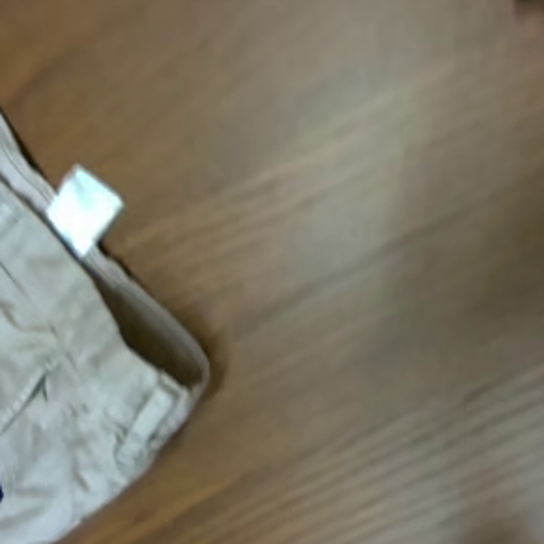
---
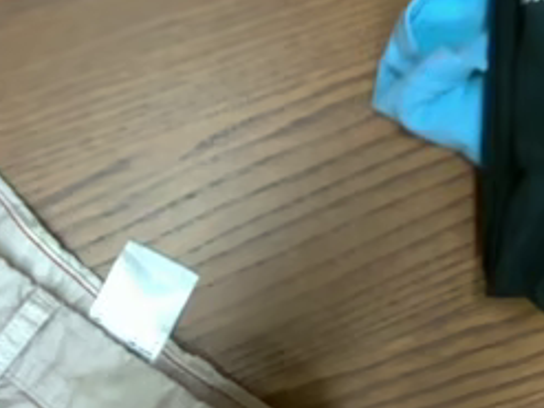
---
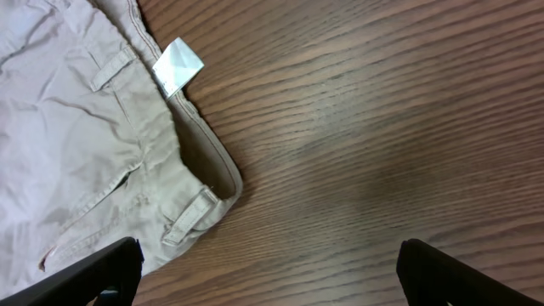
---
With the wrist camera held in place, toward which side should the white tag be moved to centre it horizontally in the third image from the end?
right
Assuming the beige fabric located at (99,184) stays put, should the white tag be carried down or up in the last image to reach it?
down
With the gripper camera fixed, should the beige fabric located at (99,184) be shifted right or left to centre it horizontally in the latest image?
right
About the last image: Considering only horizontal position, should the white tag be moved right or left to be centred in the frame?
right
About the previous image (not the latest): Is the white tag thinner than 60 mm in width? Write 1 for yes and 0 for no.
1
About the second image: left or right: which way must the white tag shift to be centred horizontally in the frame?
right
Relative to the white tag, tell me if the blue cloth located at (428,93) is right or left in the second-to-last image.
right
